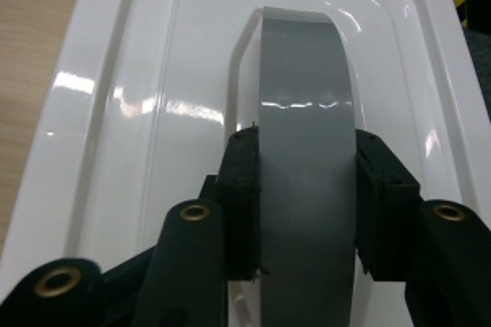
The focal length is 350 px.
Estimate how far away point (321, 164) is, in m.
0.091
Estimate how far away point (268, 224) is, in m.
0.087
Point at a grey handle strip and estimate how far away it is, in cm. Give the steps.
Location: (308, 146)
Edges: (261, 167), (355, 167)
Span in the image = 355 − 261 = 94 px
Actual span ≈ 2.4 cm
Distance = focal length × actual span ÷ span in the image = 350 × 2.4 ÷ 94 = 8.9 cm
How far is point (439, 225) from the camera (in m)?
0.067
